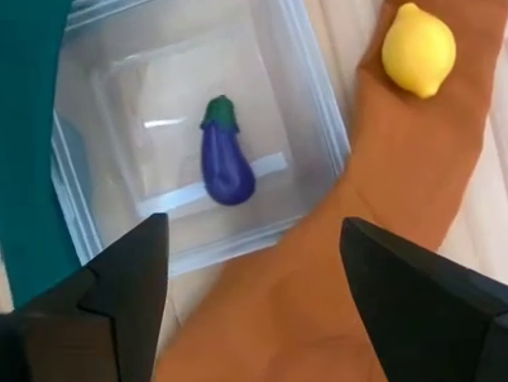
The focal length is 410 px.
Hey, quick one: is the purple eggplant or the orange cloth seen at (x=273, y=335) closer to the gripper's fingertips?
purple eggplant

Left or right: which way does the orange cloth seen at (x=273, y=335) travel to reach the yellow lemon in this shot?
right

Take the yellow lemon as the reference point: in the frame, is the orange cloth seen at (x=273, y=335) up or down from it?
down

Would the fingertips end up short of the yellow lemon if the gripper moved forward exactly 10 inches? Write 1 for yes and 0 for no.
0

